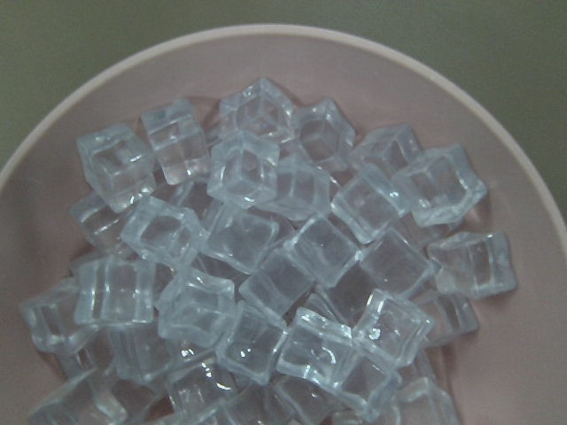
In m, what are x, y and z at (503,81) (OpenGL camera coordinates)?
(0.132, 0.081, -0.248)

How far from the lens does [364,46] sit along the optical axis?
0.132 metres

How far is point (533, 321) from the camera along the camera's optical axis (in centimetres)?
16.4

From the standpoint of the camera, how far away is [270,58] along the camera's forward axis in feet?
0.484

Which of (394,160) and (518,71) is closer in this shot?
(394,160)

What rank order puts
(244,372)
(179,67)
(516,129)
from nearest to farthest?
(179,67) → (244,372) → (516,129)

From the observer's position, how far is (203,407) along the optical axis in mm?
163

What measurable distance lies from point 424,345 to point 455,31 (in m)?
0.192

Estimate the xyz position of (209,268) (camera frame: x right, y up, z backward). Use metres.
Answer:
(-0.030, -0.022, -0.166)

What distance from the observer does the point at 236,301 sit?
0.542 ft

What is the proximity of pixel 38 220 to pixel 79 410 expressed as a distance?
7.2 centimetres

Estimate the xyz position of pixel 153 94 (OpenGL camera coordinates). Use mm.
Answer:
(-47, 44, -149)

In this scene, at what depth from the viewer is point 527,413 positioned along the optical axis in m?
0.160

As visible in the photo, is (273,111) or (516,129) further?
(516,129)

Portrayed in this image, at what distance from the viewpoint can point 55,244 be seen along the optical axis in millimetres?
158

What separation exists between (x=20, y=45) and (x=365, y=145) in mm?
230

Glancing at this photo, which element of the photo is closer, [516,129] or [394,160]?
[394,160]

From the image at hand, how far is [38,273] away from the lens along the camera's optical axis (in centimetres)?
15.6

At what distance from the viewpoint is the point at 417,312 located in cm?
16.5

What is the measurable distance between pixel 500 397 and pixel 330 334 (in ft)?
0.237

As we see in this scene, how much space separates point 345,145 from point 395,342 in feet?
0.269

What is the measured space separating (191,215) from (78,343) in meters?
0.065

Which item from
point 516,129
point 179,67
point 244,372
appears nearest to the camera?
point 179,67
